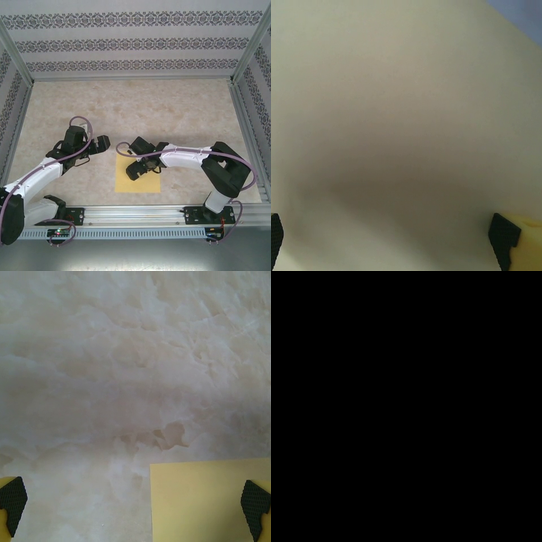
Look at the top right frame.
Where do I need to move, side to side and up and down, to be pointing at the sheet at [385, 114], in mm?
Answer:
Shift 0 millimeters to the left and 42 millimeters up.
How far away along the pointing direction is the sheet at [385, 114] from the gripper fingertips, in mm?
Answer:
Estimated 18 millimeters.
